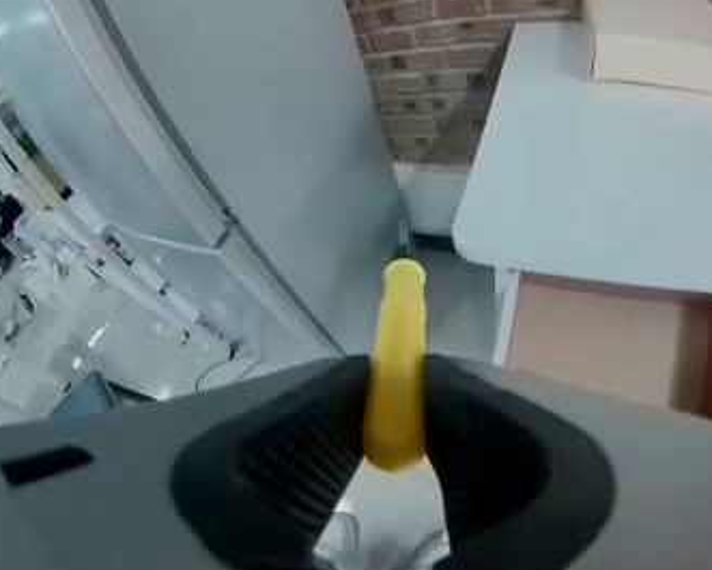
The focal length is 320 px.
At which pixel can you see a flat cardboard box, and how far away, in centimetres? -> (678, 41), 19.2cm
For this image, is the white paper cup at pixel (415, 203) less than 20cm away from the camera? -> No white paper cup in view, so I can't say.
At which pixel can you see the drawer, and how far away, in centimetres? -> (635, 347), 34.5cm
